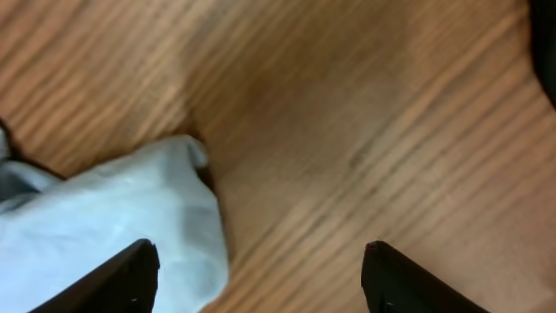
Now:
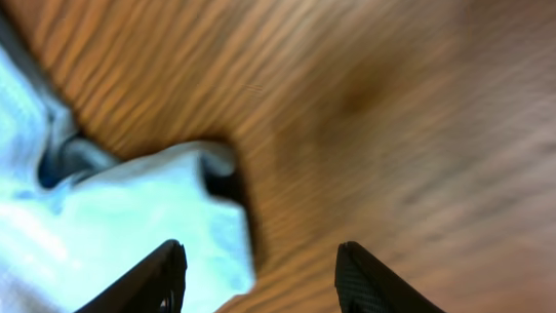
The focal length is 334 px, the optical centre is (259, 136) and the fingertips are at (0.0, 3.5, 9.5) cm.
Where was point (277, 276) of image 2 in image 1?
[244, 274]
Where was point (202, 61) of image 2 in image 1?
[177, 59]
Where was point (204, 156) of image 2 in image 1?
[189, 144]
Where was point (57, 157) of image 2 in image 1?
out of view
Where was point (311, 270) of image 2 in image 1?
[274, 257]
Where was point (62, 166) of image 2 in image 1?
out of view
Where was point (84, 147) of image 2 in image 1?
[19, 169]
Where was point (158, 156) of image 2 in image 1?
[133, 155]
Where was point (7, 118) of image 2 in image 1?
out of view
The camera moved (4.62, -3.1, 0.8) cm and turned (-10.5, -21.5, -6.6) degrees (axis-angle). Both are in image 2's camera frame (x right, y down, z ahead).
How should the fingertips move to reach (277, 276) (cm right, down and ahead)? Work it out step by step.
Match in image 1: (244, 274)
Lens distortion: small
Without the rotation = (244, 274) rotated by (10.5, 21.5, 6.6) degrees = (358, 215)
Shift in x = 358 - 277 = 81 px
Pixels from centre = 358 - 259 = 99 px
Depth = (focal length * move right - pixels from centre * move ahead) / shift = (334 * 4.62 - 99 * 0.8) / 81 = (1543.08 - 79.2) / 81 = 1463.88 / 81 = 18.1 cm
Right of the camera = (x - centre x) * depth / focal length = (277 - 259) * 18.1 / 334 = 1.0 cm
Down from the camera = (y - centre y) * depth / focal length = (276 - 136) * 18.1 / 334 = 7.6 cm
Offset = (right, down, depth) - fingertips = (1.0, 7.6, 18.1) - (0.0, 3.5, 9.5) = (1.0, 4.1, 8.6) cm
Between the fingers? no
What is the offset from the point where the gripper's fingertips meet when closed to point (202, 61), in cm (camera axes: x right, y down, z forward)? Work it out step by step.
Match in image 1: (177, 59)
Lens distortion: small
Without the rotation = (177, 59) rotated by (10.5, 21.5, 6.6) degrees = (317, -10)
Shift in x = 317 - 202 = 115 px
Pixels from centre = 317 - 259 = 58 px
Depth = (focal length * move right - pixels from centre * move ahead) / shift = (334 * 4.62 - 58 * 0.8) / 115 = (1543.08 - 46.4) / 115 = 1496.68 / 115 = 13.0 cm
Right of the camera = (x - centre x) * depth / focal length = (202 - 259) * 13.0 / 334 = -2.2 cm
Down from the camera = (y - centre y) * depth / focal length = (61 - 136) * 13.0 / 334 = -2.9 cm
Offset = (right, down, depth) - fingertips = (-2.2, -2.9, 13.0) - (0.0, 3.5, 9.5) = (-2.2, -6.4, 3.5) cm
Between the fingers? no
